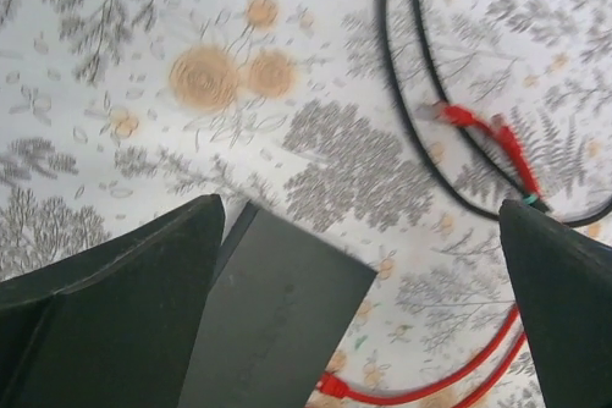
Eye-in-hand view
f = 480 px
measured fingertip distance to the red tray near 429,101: Can't see any red tray.
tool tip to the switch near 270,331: 186 millimeters.
